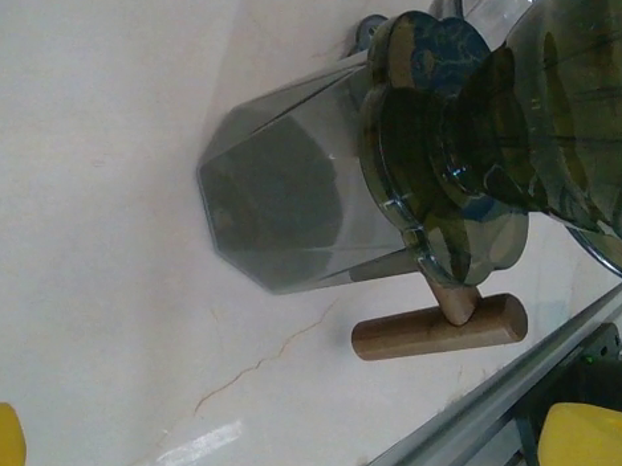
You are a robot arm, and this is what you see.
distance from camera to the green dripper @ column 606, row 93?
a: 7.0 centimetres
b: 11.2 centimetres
b
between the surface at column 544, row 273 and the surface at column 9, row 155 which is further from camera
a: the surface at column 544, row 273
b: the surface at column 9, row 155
a
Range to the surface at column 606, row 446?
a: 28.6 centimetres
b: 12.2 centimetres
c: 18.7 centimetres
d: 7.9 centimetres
d
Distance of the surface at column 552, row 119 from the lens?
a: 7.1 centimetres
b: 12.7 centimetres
b
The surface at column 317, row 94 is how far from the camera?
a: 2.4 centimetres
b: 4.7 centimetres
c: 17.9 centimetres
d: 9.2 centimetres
c
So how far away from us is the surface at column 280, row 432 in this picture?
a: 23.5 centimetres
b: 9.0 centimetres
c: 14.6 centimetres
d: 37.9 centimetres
a
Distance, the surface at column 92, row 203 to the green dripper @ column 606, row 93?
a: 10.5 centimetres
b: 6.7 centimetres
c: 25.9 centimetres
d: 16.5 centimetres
d
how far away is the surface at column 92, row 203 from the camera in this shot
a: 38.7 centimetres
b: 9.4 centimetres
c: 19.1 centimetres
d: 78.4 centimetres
c
